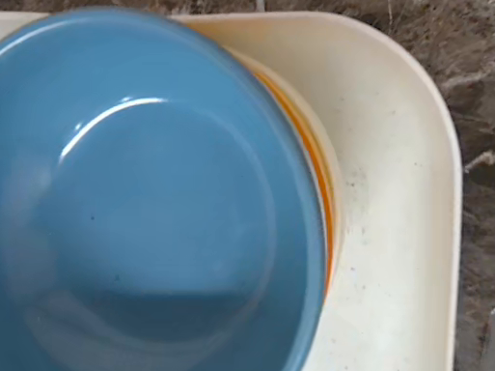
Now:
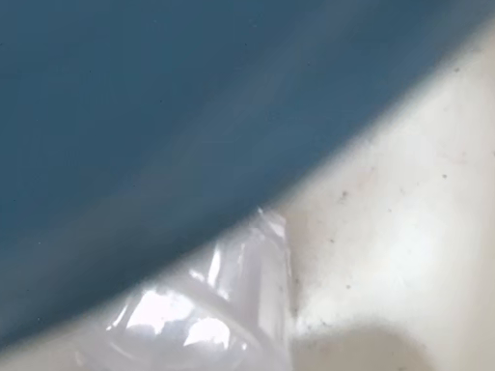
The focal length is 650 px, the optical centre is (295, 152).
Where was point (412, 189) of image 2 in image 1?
out of view
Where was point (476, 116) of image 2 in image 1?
out of view
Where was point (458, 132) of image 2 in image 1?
out of view
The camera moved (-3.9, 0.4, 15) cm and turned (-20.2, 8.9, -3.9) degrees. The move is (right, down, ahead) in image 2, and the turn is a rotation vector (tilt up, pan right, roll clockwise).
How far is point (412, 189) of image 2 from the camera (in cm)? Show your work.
Same point in image 1: out of view, so can't triangulate
Depth by eye ≈ 14.9 cm
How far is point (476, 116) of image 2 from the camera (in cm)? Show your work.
Same point in image 1: out of view, so can't triangulate
Depth by eye ≈ 14.2 cm
